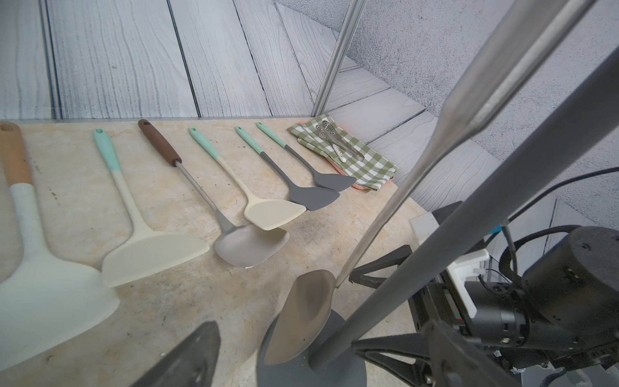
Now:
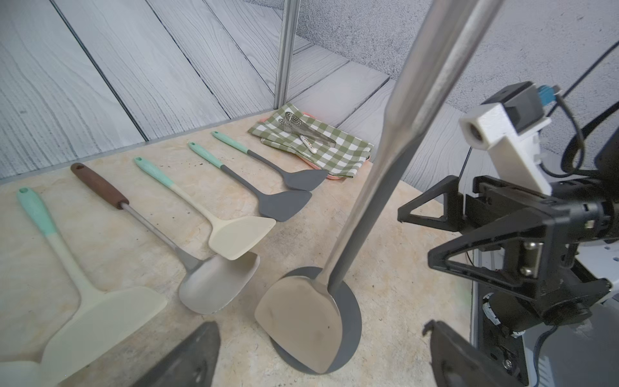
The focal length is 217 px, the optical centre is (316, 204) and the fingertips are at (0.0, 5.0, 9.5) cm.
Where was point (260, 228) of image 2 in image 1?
[291, 210]
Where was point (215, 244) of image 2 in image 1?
[250, 215]
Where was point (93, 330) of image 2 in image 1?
[142, 257]
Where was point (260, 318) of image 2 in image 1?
[280, 288]
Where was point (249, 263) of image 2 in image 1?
[277, 238]
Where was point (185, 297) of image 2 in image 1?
[220, 251]
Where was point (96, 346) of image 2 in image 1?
[142, 269]
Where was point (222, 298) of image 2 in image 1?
[251, 260]
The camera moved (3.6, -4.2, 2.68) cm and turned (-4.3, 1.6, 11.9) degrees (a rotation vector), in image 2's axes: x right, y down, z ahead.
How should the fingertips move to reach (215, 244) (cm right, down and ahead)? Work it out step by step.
In image 1: (250, 215)
Lens distortion: small
Without the rotation = (250, 215) rotated by (4.3, -1.6, -11.9) degrees = (246, 213)
Disparity in x = 246 - 215 = 31 px
Pixels from centre = 246 - 316 = -70 px
Depth = (focal length * move right - pixels from centre * move ahead) / disparity = (217 * 3.6 - (-70) * 2.68) / 31 = (781.2 - (-187.6)) / 31 = 968.8 / 31 = 31.3 cm
Right of the camera ~ -14.6 cm
Down from the camera ~ 5.4 cm
From the fingertips = (right, down, depth) - fingertips = (-14.6, 5.4, 31.3) - (0.0, 5.0, 9.5) = (-14.6, 0.4, 21.8) cm
If I closed now, would that point be between the fingertips? no
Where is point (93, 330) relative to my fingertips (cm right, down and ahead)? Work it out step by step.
In image 1: (142, 257)
Lens distortion: small
Without the rotation = (142, 257) rotated by (4.3, -1.6, -11.9) degrees = (149, 276)
Disparity in x = 149 - 93 = 56 px
Pixels from centre = 149 - 316 = -167 px
Depth = (focal length * move right - pixels from centre * move ahead) / disparity = (217 * 3.6 - (-167) * 2.68) / 56 = (781.2 - (-447.56)) / 56 = 1228.76 / 56 = 21.9 cm
Right of the camera ~ -22.7 cm
Down from the camera ~ 11.8 cm
From the fingertips = (right, down, depth) - fingertips = (-22.7, 11.8, 21.9) - (0.0, 5.0, 9.5) = (-22.7, 6.8, 12.4) cm
If I closed now, would that point be between the fingertips? no
